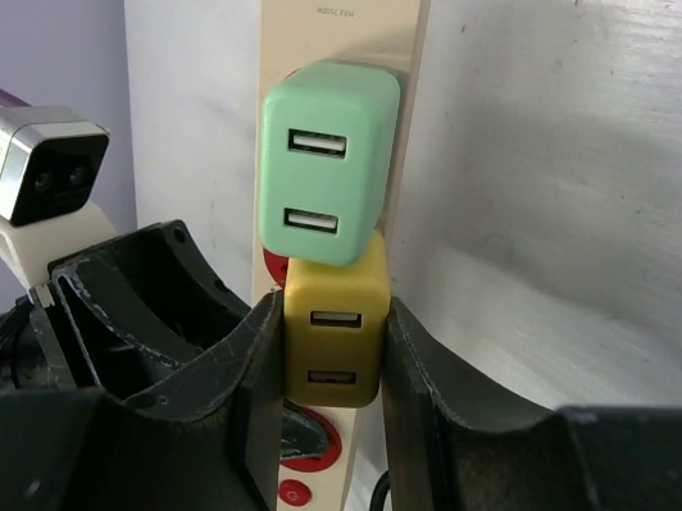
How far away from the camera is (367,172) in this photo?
11.0 centimetres

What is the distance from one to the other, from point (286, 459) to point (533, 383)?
0.10m

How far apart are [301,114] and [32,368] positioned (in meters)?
0.19

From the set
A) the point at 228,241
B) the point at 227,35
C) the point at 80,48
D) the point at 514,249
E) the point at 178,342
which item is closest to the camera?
the point at 514,249

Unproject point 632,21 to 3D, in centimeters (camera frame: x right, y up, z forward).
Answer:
(8.0, 6.4, 13.6)

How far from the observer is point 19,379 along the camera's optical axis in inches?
8.83

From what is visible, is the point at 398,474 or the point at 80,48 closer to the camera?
the point at 398,474

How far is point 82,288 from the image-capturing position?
7.40 inches

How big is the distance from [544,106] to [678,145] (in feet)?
0.14

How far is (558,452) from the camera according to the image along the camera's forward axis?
34 mm

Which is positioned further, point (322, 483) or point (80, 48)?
point (80, 48)

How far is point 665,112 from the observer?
5.25 inches

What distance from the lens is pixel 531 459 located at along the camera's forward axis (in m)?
0.04

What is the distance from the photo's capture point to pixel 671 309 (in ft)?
0.46

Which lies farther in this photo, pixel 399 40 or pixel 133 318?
pixel 133 318

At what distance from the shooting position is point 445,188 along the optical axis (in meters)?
0.20

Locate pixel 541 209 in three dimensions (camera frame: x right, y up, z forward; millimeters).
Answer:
(67, 16, 169)

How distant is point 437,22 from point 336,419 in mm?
160

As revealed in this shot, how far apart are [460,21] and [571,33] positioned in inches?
1.78

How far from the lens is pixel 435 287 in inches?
8.59

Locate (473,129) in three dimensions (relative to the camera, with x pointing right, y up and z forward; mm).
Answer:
(49, 47, 187)

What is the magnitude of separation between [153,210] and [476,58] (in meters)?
0.48

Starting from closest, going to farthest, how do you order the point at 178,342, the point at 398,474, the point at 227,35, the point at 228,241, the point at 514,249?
the point at 398,474 < the point at 514,249 < the point at 178,342 < the point at 227,35 < the point at 228,241
